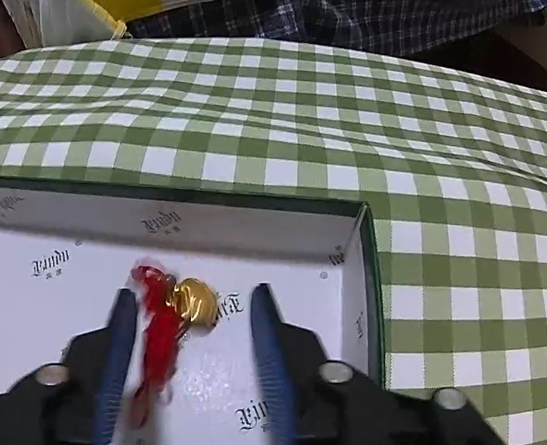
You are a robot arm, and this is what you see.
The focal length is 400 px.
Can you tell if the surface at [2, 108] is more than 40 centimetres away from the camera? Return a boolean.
false
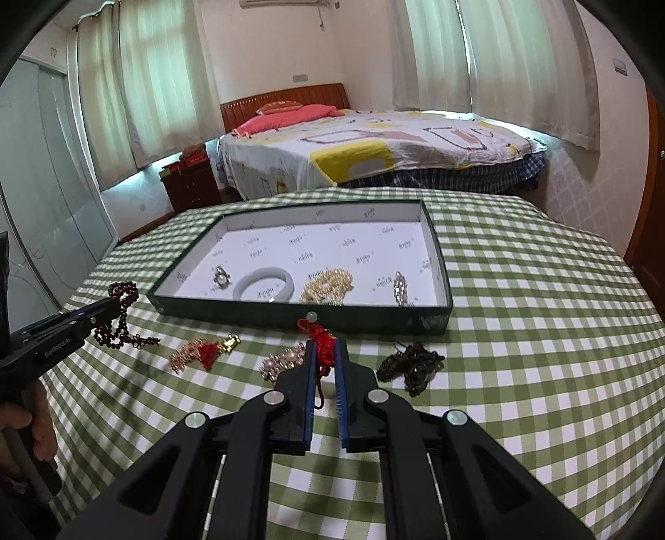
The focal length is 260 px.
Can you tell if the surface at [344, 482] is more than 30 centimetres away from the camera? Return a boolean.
false
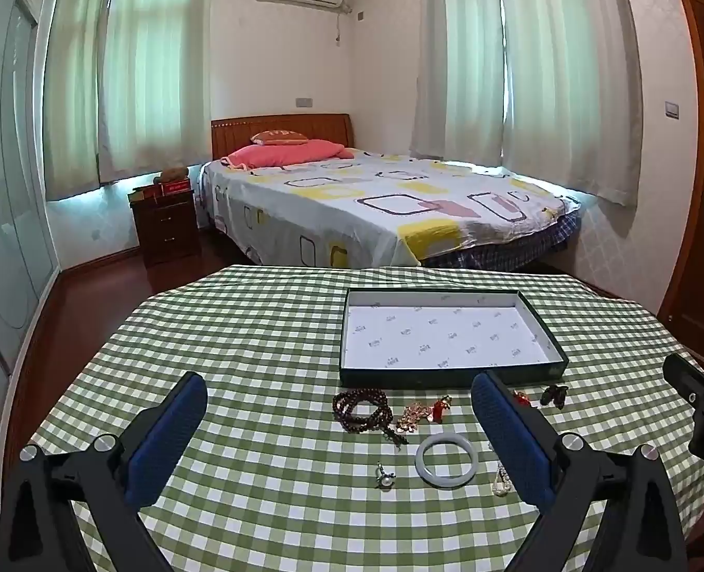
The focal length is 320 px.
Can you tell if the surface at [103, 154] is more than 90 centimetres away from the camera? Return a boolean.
true
